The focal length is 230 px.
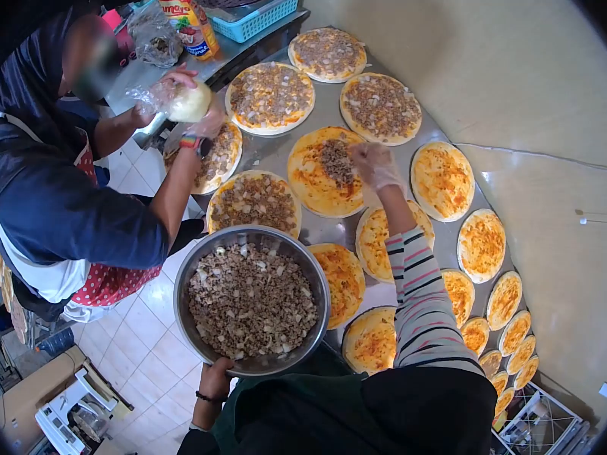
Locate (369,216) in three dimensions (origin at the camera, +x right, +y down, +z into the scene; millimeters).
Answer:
(146, -25, 499)

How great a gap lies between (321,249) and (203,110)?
0.353m

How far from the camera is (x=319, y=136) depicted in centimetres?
48.0

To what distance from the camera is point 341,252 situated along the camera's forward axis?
492 millimetres

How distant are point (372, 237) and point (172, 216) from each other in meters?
0.404

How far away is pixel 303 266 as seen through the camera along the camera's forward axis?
0.429 meters

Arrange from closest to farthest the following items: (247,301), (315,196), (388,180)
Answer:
(388,180)
(247,301)
(315,196)

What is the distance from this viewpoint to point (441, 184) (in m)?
0.495

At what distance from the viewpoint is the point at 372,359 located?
1.630 feet

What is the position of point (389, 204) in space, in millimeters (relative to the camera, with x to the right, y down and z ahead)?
(137, -38, 355)

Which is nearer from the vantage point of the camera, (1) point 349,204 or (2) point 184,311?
(2) point 184,311

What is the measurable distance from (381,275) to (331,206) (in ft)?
0.644

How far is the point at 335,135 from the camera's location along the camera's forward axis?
48.0 cm

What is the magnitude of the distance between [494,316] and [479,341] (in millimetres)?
94

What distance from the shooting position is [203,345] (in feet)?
1.160

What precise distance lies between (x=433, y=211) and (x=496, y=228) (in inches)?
9.31

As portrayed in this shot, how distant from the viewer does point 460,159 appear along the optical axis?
48.7cm

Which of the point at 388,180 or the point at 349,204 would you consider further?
the point at 349,204

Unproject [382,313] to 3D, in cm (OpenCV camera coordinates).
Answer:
(18.7, 20.2, 50.0)

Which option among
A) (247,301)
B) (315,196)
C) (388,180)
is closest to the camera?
(388,180)

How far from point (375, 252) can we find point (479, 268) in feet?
1.058

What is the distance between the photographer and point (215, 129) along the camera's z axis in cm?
39.6
